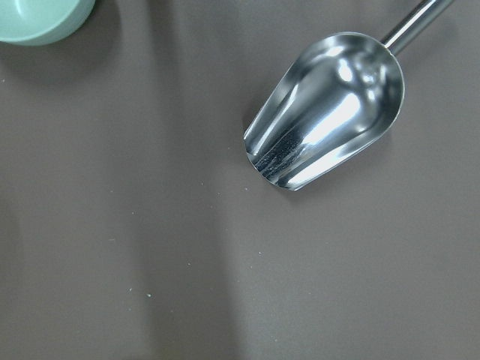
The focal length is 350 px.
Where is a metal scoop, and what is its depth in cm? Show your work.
Position in the image: (326, 109)
Edges: (307, 48), (395, 119)
Span in the image = sqrt((395 - 307)^2 + (119 - 48)^2) = 113 px
Actual span ≈ 9.4 cm
Distance = focal length * actual span / span in the image = 350 * 9.4 / 113 = 29.1 cm
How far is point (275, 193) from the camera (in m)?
0.335
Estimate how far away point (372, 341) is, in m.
0.331
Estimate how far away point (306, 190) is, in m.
0.333
